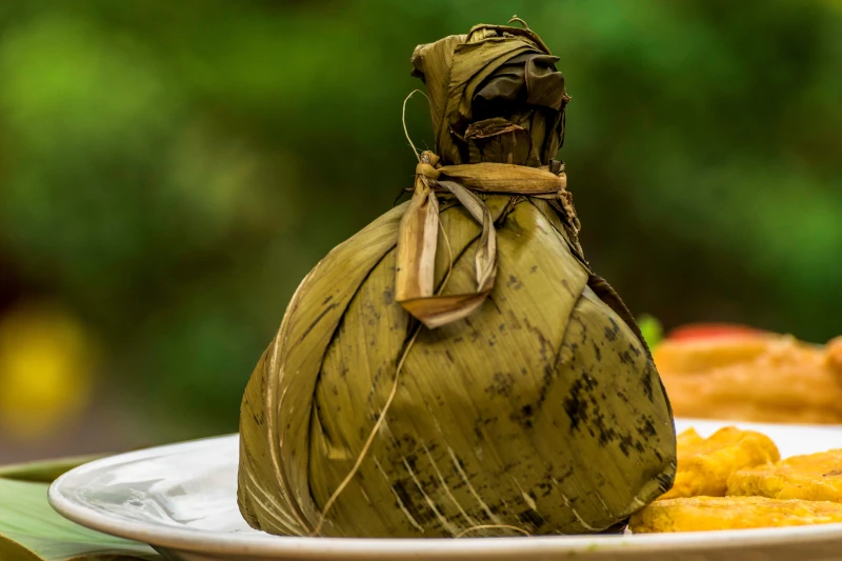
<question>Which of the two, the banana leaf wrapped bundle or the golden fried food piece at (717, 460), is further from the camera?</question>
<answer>the golden fried food piece</answer>
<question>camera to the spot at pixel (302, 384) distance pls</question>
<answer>0.441 meters</answer>
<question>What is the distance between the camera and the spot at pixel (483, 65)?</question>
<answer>0.466 meters</answer>
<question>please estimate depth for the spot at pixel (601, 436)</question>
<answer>0.439 meters</answer>
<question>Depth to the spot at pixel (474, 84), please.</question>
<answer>0.466 meters</answer>
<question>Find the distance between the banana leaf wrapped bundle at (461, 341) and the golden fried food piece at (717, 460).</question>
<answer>0.118 meters</answer>
